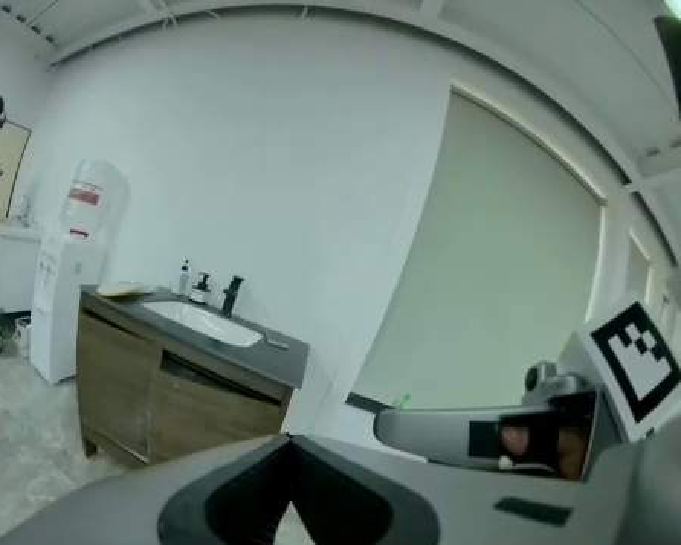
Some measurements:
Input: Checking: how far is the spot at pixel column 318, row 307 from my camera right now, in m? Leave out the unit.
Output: 1.015
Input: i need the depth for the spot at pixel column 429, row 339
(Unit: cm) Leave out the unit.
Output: 123.4
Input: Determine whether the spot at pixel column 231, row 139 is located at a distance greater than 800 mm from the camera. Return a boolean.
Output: true
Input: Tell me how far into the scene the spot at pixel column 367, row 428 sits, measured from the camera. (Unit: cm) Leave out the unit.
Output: 104.8
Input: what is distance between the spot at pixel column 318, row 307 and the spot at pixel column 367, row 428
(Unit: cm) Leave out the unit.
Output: 70.0
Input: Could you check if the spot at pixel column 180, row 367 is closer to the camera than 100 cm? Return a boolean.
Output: true
